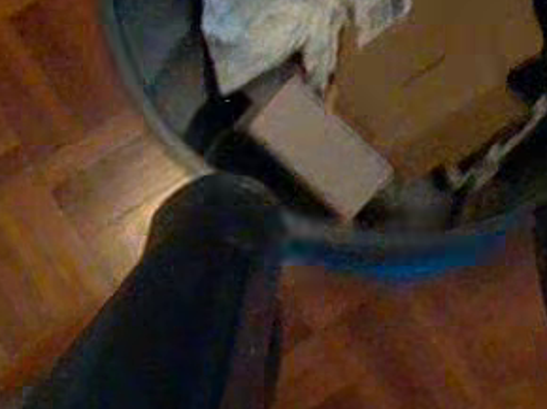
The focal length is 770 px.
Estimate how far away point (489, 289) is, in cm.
66.0
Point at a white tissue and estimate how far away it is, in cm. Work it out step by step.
Position in the image: (261, 19)
Endpoints: (204, 34), (340, 29)
Size in the image = √((340 - 204)² + (34 - 29)²) = 136 px
Real size ≈ 9.1 cm
Distance = focal length × real size / size in the image = 770 × 9.1 / 136 = 51.5 cm
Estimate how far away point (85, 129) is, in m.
0.654
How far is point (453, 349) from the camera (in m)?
0.655
